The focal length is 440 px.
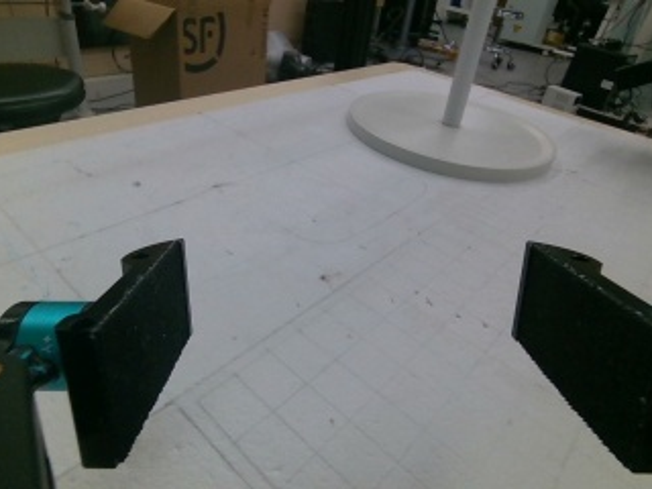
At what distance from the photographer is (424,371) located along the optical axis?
0.645 ft

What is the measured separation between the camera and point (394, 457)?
0.526 ft

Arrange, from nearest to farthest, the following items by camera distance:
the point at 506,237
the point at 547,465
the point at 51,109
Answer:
the point at 547,465 → the point at 506,237 → the point at 51,109

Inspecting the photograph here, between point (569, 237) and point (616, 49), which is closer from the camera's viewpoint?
point (569, 237)

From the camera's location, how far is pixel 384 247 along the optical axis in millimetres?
275

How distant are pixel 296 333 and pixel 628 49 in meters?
3.604

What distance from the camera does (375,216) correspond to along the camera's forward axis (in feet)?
0.999

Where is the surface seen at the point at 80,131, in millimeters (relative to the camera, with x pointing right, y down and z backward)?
(-204, -94, -356)

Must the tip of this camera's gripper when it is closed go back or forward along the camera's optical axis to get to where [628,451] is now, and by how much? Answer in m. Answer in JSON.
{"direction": "back", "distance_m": 0.043}

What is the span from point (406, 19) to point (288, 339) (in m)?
3.778

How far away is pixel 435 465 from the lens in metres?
0.160

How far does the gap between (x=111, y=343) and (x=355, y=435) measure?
123 millimetres

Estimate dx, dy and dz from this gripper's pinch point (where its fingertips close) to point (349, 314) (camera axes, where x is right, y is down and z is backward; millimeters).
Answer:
(5, 29, -107)

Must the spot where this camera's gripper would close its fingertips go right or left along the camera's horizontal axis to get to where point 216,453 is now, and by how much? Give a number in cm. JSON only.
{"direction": "left", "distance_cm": 4.4}

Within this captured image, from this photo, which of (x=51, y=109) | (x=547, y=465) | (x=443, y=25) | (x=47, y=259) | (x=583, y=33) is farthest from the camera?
(x=583, y=33)

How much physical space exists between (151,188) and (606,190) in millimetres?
385

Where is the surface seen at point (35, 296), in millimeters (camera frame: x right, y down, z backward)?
(-135, 24, -198)

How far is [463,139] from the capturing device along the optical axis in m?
0.428

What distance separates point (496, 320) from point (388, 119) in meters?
0.272

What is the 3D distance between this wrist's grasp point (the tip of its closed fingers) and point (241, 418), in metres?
0.087

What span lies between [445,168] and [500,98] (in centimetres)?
33.9

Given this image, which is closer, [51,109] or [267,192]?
[267,192]

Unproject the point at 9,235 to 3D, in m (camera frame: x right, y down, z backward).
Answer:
(-0.173, -0.005, -0.232)

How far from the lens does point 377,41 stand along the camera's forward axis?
3.553 m

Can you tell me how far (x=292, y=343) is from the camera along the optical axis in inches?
7.81

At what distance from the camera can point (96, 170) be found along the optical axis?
0.306 meters
